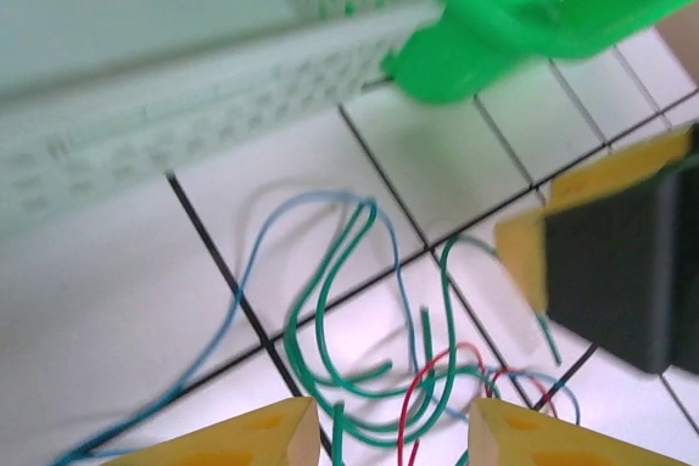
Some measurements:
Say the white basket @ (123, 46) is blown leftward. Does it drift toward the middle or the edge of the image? the edge
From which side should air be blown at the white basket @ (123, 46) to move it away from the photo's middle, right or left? right
